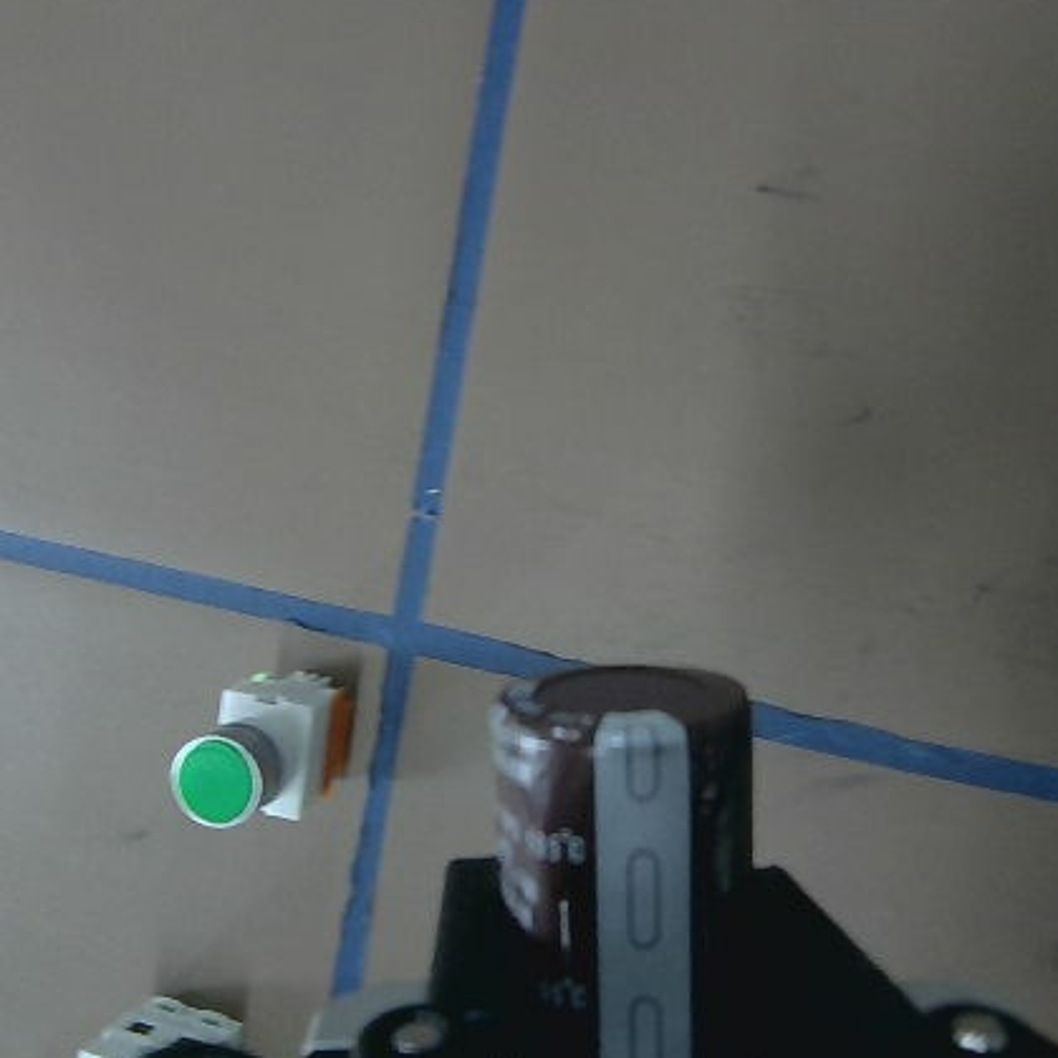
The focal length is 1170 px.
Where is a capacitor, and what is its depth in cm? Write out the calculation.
Position in the image: (622, 761)
Opposite edges: (501, 890), (738, 890)
Apparent size = 738 - 501 = 237 px
Physical size ≈ 2.6 cm
Distance = focal length * physical size / apparent size = 1170 * 2.6 / 237 = 12.8 cm
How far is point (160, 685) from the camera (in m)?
0.41
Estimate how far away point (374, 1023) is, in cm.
11.6
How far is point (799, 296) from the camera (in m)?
0.34
